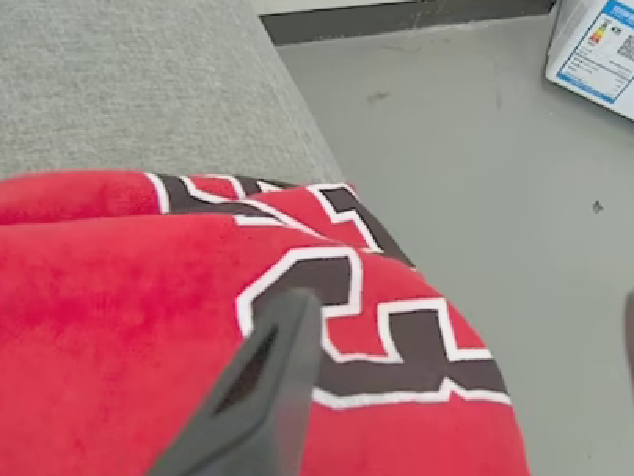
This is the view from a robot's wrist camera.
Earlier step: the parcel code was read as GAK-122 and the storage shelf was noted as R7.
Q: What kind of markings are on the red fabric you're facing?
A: It has bold, blocky black markings outlined in white.
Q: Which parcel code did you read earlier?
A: The parcel code I read was GAK-122.
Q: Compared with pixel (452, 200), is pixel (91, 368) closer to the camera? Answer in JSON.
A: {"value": true}
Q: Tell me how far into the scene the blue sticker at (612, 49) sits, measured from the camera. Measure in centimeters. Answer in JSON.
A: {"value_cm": 69.7}
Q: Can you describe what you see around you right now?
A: A red cloth with black and white lettering or shapes lies in front of me, next to a grey fabric surface. Beyond it is a smooth grey floor, with part of a white box bearing a blue and white label in the upper right corner. A dark gripper finger shows at the bottom of my view.
